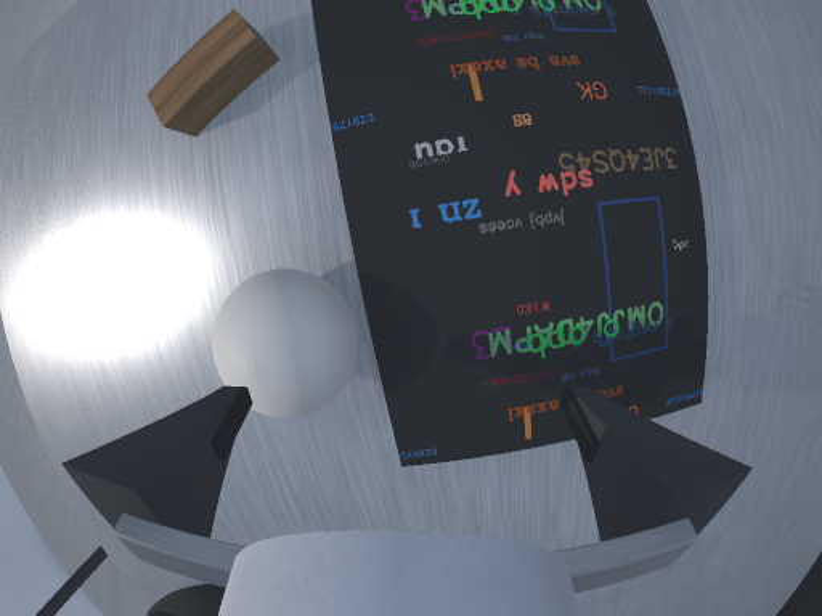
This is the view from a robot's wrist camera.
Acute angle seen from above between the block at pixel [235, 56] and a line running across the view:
35 degrees
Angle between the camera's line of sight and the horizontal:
77 degrees
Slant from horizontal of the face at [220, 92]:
90 degrees
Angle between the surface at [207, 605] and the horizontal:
75 degrees
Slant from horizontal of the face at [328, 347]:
56 degrees
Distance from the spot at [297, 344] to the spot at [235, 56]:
12.2 cm
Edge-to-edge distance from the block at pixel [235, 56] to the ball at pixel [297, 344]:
8.4 cm
